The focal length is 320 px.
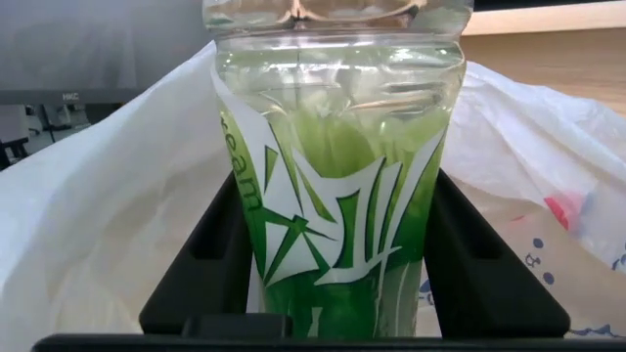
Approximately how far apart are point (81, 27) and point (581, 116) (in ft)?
1.516

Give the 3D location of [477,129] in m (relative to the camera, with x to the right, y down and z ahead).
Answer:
(0.108, -0.030, 0.207)

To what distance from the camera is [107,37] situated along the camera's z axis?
0.354 m

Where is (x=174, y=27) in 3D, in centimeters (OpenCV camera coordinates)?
(-14.4, -15.7, 34.3)

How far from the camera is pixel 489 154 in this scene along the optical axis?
0.680 feet

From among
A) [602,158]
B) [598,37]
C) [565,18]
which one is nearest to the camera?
[602,158]

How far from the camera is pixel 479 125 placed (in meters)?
0.206

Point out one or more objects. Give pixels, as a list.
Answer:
- bag [98,243]
- bottle [336,186]

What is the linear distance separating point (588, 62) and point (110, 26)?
504 millimetres

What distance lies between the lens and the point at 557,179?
197 millimetres

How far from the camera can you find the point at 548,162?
0.197 metres

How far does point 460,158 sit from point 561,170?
5.8cm

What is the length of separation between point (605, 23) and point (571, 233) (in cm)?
17.3

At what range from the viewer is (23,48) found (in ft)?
1.194

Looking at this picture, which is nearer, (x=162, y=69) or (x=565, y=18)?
(x=565, y=18)

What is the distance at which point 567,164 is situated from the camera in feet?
0.630

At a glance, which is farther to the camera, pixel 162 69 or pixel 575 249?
pixel 162 69

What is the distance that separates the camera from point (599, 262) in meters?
0.184
